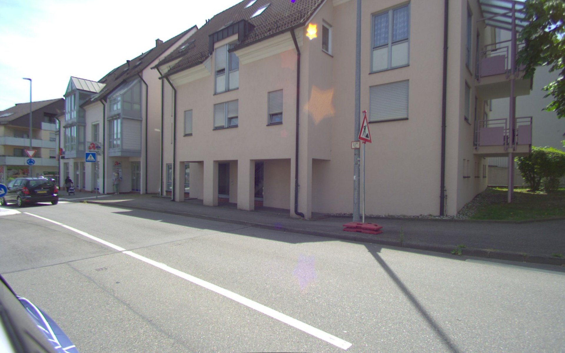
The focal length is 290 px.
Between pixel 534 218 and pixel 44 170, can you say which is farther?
pixel 44 170

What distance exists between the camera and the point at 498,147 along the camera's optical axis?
11375 mm

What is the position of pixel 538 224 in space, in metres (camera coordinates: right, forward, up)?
(6.28, 7.08, -1.16)

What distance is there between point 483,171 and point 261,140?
11544 millimetres

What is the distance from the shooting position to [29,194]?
15642 millimetres

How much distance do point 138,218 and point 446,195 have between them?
10.2 meters

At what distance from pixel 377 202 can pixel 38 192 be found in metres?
17.4

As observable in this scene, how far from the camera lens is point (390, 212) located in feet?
34.9

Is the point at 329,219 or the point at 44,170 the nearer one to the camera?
the point at 329,219

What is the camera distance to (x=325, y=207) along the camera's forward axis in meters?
12.5

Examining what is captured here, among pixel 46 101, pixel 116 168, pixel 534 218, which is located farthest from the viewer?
pixel 46 101

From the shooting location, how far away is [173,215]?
10544 mm

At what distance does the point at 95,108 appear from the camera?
25.0m

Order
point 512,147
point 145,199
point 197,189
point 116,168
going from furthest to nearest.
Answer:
point 116,168 → point 197,189 → point 145,199 → point 512,147

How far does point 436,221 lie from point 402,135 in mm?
3268

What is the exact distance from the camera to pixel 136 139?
23.1 m

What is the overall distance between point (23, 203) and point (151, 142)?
32.1 ft

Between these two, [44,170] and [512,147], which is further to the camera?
[44,170]

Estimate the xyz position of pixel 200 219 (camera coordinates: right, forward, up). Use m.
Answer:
(-2.56, 9.73, -1.41)

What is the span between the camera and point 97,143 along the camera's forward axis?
23.7 metres

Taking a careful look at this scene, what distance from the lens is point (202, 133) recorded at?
49.5ft

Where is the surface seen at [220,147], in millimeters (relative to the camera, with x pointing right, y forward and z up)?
(-2784, 14184, 1306)

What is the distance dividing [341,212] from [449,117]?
16.2ft
